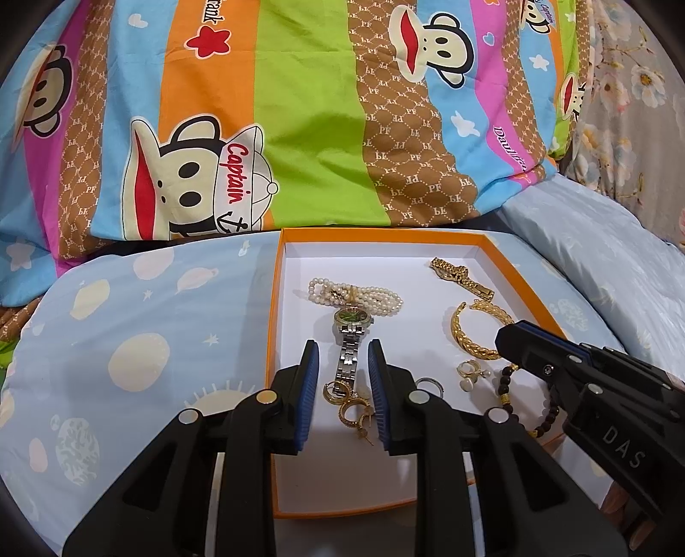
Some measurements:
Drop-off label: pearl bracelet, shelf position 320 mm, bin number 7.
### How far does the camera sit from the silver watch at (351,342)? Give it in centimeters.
16.3

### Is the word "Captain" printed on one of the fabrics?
Yes, it is.

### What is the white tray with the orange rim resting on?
The tray is resting on a light blue patterned sheet.

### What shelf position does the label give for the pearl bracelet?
The label gives a shelf position of 320 mm.

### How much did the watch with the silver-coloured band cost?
I can't tell from the photo what the watch cost.

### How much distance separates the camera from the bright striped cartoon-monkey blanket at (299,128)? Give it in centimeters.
29.6

